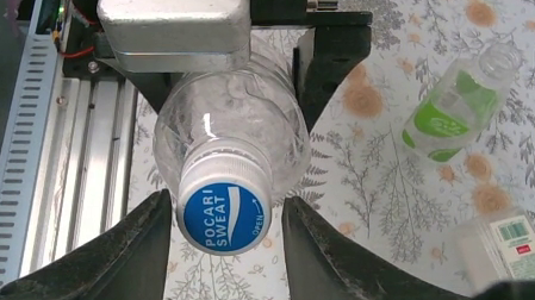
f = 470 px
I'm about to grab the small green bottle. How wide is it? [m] 0.055
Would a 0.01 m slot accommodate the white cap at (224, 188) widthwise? No.
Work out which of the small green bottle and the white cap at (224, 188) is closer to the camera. white cap
